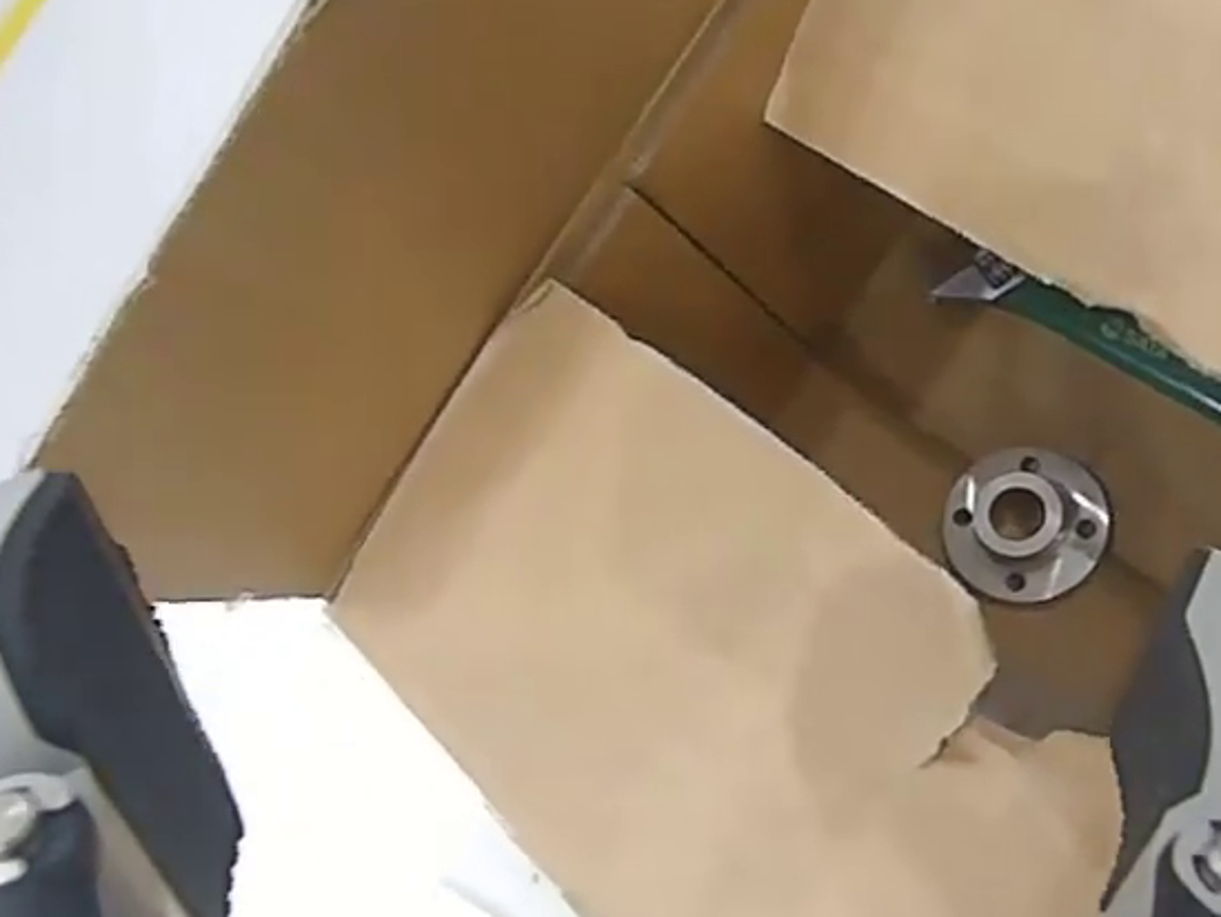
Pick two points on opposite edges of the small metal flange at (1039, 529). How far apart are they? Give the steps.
Actual span ≈ 5.7 cm
Endpoints: (942, 529), (1111, 529)
Apparent span = 1111 - 942 = 169 px
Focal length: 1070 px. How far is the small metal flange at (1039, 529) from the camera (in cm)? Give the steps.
Depth = focal length × actual span / apparent span = 1070 × 5.7 / 169 = 36.1 cm
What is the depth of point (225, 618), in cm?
56.8
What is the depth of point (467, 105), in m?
0.24
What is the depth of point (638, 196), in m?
0.31
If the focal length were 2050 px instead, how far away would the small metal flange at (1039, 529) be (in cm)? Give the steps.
Depth = focal length × actual span / apparent span = 2050 × 5.7 / 169 = 69.1 cm
